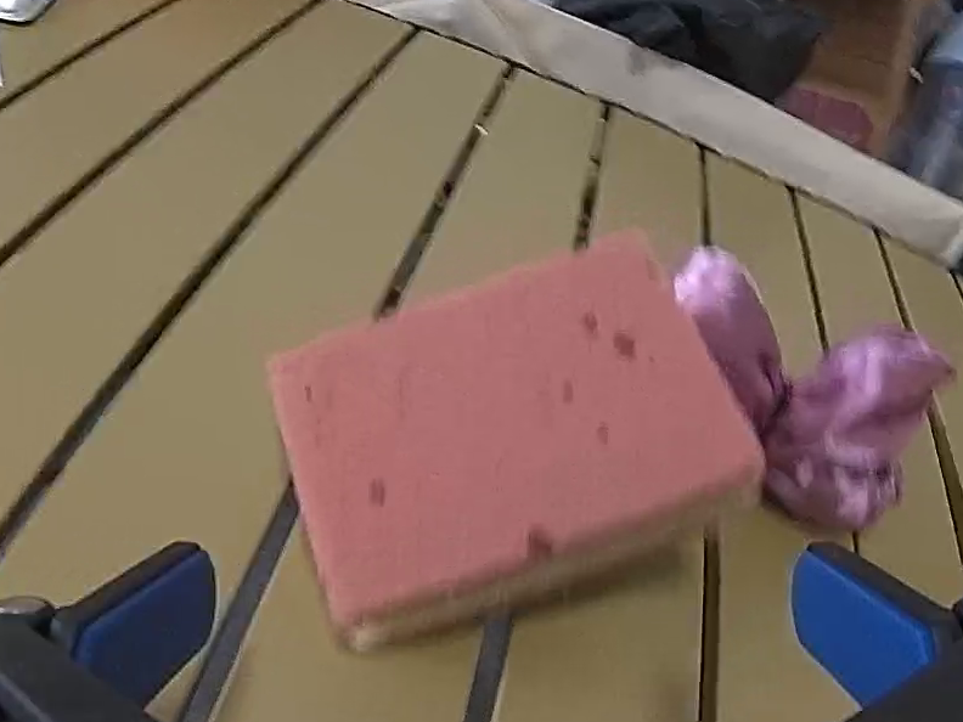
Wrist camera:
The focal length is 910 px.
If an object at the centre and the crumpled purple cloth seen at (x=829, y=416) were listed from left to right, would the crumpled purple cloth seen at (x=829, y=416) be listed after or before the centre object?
after
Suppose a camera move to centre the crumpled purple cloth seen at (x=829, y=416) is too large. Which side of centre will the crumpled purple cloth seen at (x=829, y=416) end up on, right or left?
left
